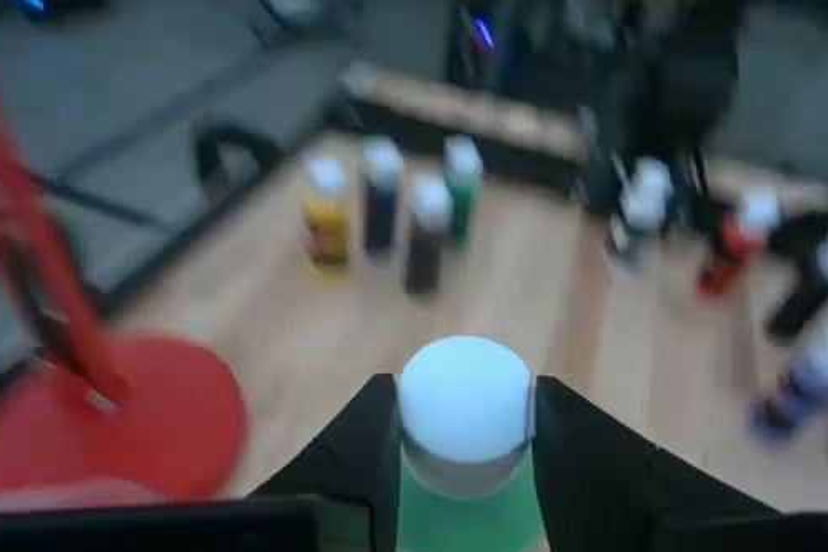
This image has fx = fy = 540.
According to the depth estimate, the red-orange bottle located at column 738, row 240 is 45.9 cm from the camera.
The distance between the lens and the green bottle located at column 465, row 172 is 45.4 cm.
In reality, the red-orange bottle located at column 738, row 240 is 3.5 cm wide.
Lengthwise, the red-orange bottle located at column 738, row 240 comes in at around 10.8 cm.
